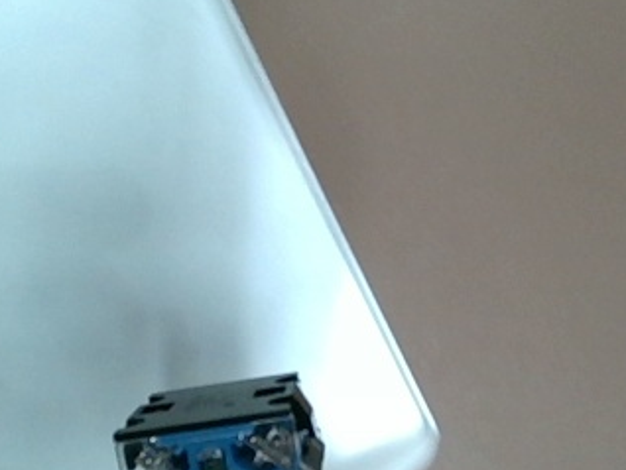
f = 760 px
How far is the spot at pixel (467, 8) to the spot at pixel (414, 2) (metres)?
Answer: 0.026 metres.
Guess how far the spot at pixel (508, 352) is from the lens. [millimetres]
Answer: 351 millimetres.
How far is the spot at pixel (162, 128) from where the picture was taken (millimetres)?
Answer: 289 millimetres.
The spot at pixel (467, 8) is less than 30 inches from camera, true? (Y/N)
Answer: Y.
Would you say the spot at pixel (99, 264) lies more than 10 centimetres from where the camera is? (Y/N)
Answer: Y.
